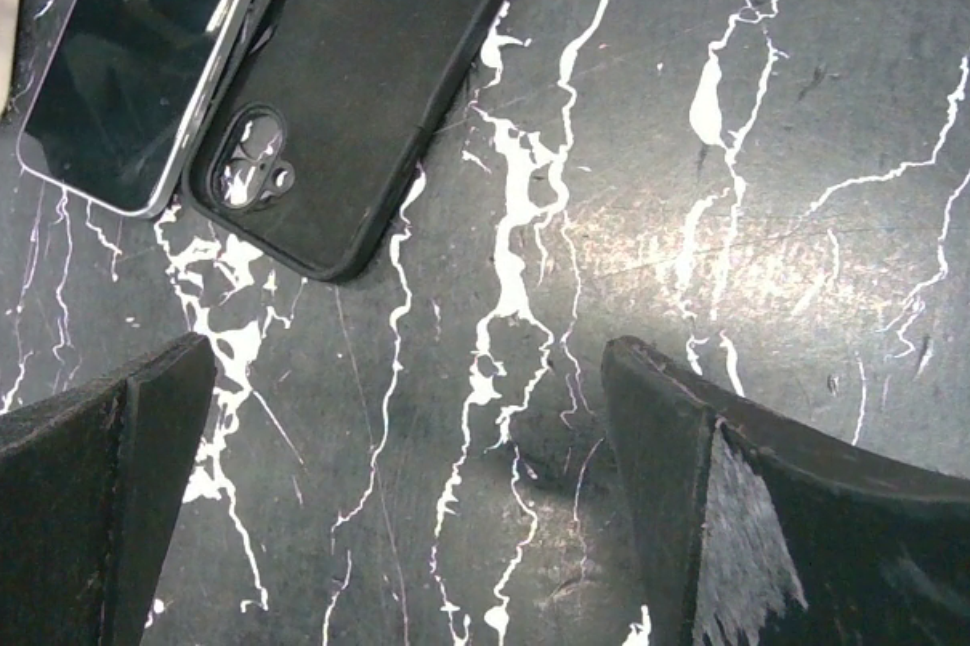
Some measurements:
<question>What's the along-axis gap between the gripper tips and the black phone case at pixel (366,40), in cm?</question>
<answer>12.7 cm.</answer>
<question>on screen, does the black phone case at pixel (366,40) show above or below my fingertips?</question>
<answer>Above.</answer>
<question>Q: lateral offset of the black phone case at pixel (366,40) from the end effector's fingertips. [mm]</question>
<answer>Left: 16 mm.</answer>
